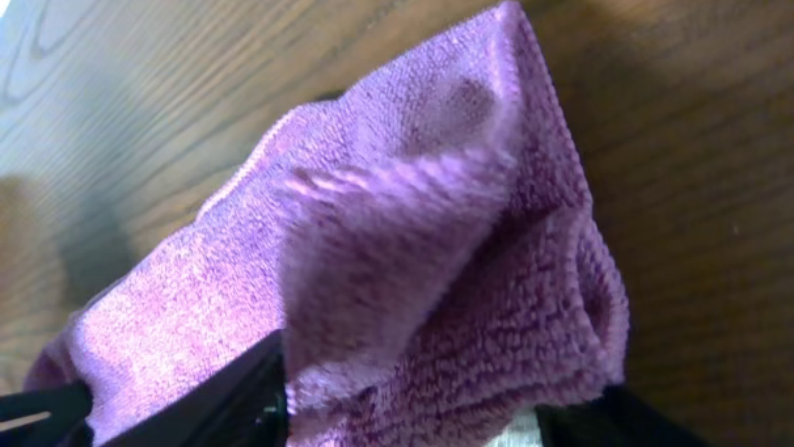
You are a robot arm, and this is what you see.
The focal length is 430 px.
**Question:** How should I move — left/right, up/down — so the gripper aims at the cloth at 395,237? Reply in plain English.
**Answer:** 0 cm to the left and 3 cm up in the tool frame.

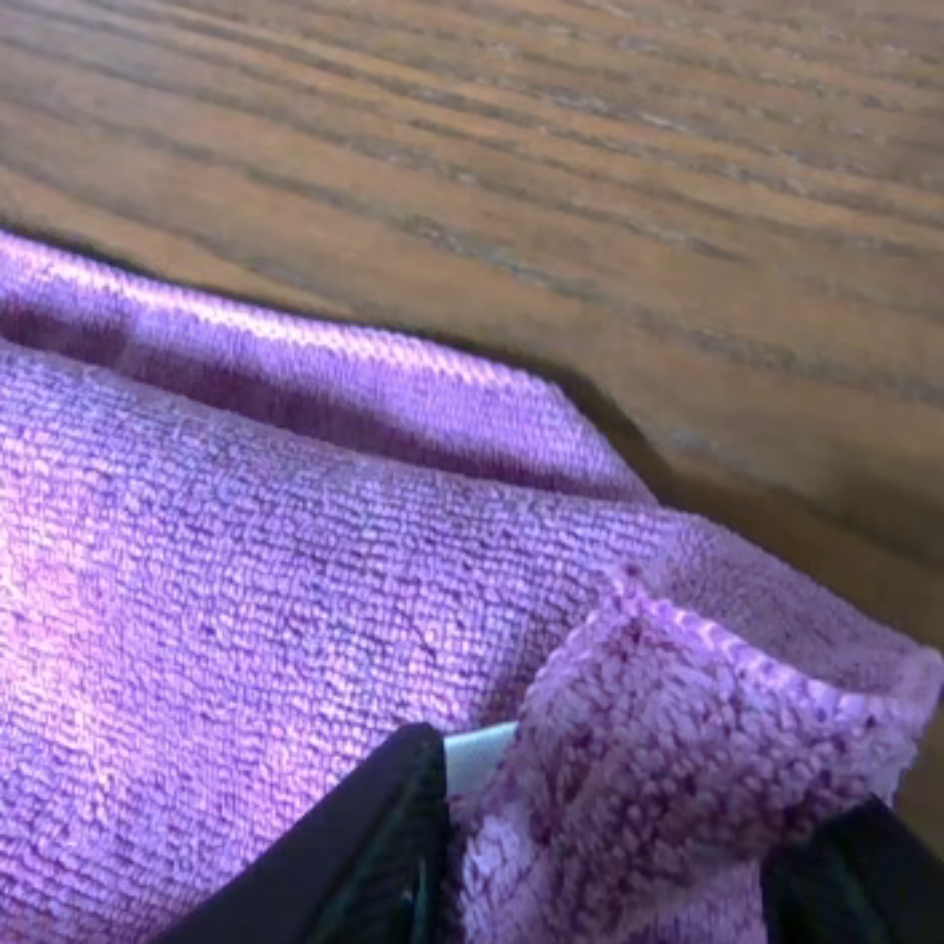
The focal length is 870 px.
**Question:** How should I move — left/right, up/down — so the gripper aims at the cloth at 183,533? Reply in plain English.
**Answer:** 6 cm to the left and 1 cm up in the tool frame.

